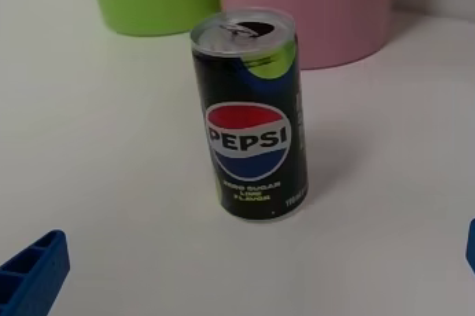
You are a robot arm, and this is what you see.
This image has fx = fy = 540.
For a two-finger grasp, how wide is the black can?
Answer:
4.8 centimetres
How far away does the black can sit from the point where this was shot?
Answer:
24.6 centimetres
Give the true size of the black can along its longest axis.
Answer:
11.2 centimetres
